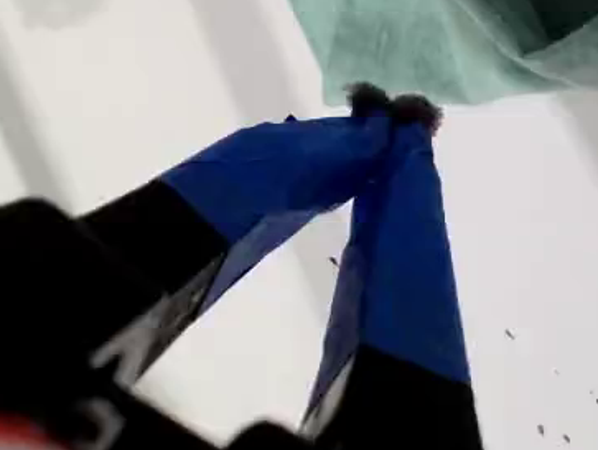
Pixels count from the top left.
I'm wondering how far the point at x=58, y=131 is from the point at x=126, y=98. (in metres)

0.054 metres

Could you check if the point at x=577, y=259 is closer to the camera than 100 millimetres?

no

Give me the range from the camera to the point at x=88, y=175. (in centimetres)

38.9 centimetres

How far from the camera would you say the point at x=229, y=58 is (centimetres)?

30.5 centimetres

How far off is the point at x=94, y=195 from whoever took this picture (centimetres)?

39.3 centimetres

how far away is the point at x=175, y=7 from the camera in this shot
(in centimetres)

31.2 centimetres

